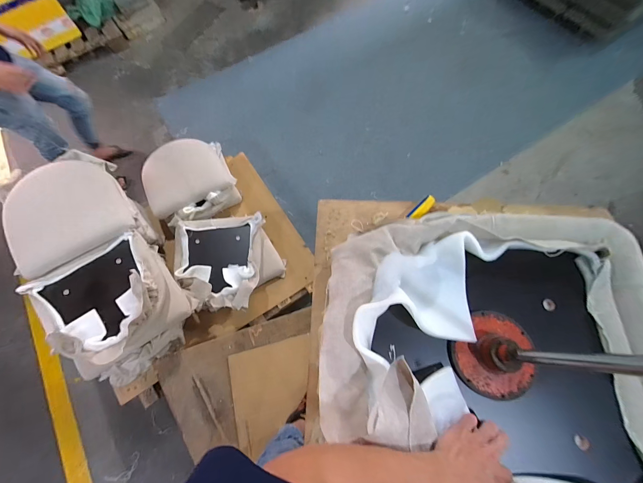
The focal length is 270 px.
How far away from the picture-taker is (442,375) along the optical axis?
17.71 inches

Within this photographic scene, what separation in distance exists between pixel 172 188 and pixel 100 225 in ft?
1.466

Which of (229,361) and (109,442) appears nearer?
(229,361)

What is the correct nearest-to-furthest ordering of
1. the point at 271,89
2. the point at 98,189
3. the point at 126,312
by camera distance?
the point at 126,312 → the point at 98,189 → the point at 271,89

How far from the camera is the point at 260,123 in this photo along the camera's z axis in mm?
2097

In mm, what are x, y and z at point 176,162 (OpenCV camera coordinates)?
(-804, -440, 1514)

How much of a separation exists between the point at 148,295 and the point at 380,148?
5.454 ft

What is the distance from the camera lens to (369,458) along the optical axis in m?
0.332

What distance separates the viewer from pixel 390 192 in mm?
1834

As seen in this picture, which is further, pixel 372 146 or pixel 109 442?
pixel 372 146

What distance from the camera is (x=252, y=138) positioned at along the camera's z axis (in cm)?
208.5

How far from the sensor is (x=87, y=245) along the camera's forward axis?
114.4 centimetres

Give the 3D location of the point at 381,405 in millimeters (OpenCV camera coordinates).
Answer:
(85, 233, 388)

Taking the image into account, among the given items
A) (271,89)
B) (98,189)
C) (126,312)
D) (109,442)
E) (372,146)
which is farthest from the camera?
(271,89)

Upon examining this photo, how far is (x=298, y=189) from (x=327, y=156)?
12.87 inches

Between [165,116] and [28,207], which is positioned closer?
[28,207]

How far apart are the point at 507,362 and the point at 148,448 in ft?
5.688

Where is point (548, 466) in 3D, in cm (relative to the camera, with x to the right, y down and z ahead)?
(48.1, 47.7, 57.8)

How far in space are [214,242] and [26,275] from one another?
2.377ft

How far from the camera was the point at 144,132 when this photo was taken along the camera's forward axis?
2.029 meters

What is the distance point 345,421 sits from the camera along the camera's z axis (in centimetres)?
43.5

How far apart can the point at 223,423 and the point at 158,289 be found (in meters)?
0.637

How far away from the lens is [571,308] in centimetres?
51.8
